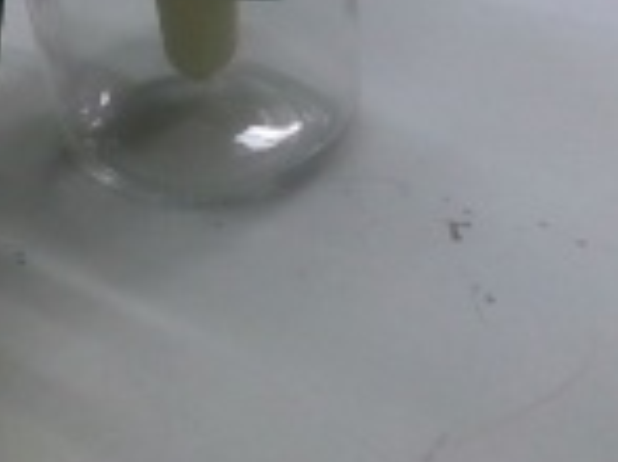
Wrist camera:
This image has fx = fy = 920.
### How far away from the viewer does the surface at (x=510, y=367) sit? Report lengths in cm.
I'd say 19.1 cm.

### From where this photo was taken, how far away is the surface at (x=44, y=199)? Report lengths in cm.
That's 24.1 cm.

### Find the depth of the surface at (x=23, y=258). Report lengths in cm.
The surface at (x=23, y=258) sits about 22.4 cm away.

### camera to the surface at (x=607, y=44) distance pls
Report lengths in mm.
294 mm from the camera.

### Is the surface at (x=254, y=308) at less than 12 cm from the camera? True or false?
False.

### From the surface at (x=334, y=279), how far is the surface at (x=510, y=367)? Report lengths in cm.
About 4.5 cm apart.

